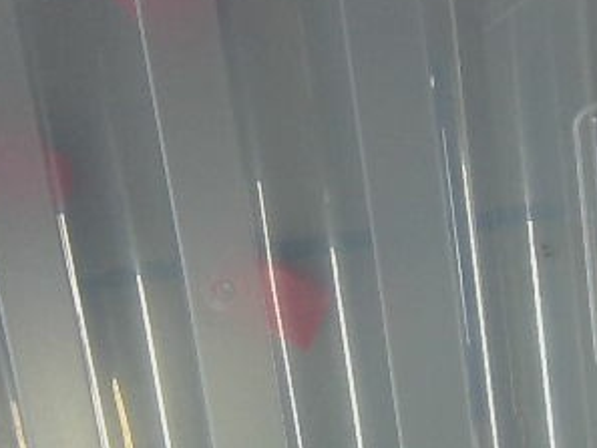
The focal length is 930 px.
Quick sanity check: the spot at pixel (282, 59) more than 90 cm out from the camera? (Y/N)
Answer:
N.
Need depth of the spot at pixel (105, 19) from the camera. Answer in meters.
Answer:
0.390 m.
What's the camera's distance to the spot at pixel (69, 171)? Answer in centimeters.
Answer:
39.6 cm.
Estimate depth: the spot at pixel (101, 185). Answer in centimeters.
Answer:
39.4 cm.
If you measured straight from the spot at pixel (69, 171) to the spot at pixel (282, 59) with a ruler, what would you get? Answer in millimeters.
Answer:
97 mm.
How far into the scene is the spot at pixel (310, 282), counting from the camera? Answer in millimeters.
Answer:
385 mm.
